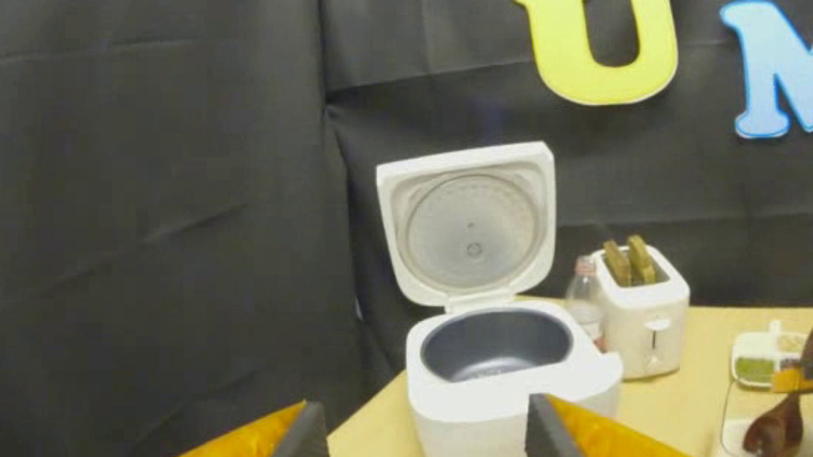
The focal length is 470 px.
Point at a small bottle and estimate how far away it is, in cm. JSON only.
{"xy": [580, 298], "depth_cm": 69.6}
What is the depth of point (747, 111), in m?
0.792
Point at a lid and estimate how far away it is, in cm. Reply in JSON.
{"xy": [469, 201], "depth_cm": 67.4}
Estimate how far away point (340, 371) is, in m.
1.151
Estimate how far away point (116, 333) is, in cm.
68.1
